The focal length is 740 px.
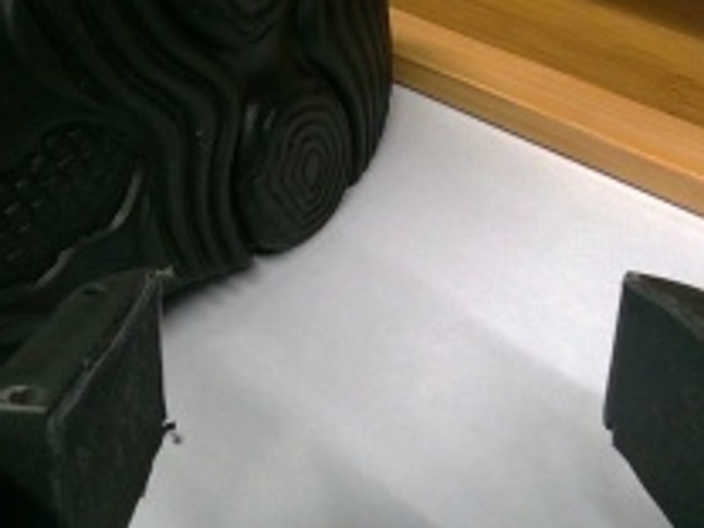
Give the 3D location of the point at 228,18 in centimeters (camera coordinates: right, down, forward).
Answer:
(-2.3, -4.5, 13.3)

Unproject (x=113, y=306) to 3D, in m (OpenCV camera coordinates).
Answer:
(-0.028, 0.005, 0.085)

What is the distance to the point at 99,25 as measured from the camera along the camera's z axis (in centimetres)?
11.7

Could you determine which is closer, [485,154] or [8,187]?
[8,187]

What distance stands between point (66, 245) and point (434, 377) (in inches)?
3.00

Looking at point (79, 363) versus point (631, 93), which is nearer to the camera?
point (79, 363)

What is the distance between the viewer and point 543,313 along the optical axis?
16.2 centimetres

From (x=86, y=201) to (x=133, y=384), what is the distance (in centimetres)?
5.4

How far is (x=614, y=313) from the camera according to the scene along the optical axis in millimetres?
162

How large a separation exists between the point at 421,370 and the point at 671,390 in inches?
2.67

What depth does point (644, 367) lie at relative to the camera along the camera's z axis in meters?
0.096

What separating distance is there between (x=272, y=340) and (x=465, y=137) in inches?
3.22

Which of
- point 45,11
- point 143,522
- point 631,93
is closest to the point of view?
point 45,11

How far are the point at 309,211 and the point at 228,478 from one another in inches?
2.50

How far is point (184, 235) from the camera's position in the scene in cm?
14.4

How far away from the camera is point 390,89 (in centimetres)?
20.0

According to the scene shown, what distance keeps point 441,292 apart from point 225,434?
5.7cm

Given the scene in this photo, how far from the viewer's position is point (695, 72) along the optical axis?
8.29 inches

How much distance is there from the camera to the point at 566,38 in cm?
22.2

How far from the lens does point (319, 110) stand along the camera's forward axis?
16.2cm

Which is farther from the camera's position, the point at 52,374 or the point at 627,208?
the point at 627,208

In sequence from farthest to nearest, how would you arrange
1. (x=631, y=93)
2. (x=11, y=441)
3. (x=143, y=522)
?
(x=631, y=93) > (x=143, y=522) > (x=11, y=441)

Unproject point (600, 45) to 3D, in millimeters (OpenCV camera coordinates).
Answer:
(73, -64, 219)
